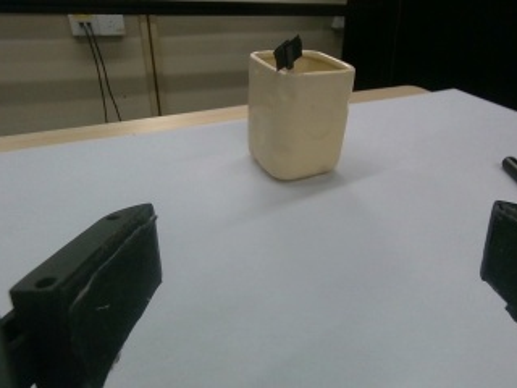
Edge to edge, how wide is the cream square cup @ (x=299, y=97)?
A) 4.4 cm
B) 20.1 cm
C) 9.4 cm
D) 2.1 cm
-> C
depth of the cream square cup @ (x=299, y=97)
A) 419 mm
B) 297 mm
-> B
